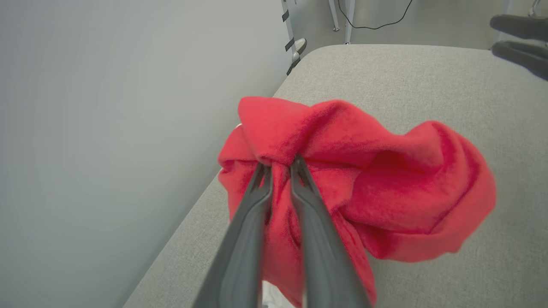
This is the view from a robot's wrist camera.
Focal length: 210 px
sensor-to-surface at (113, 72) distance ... 34.3 cm
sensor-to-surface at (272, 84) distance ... 69.8 cm
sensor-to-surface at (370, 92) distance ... 41.2 cm
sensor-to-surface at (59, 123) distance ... 29.6 cm
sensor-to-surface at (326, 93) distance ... 44.0 cm
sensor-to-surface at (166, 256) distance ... 28.2 cm
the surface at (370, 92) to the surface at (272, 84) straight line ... 36.1 cm
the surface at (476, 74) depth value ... 37.8 cm
